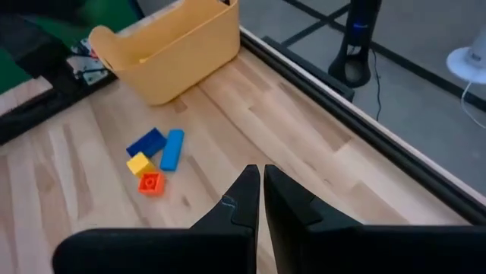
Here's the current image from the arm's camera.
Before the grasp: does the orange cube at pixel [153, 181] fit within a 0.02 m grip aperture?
no
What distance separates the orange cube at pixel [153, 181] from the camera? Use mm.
385 mm
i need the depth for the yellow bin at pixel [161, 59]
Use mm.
413 mm
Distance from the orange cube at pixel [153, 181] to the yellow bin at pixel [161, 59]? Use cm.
20.0 cm
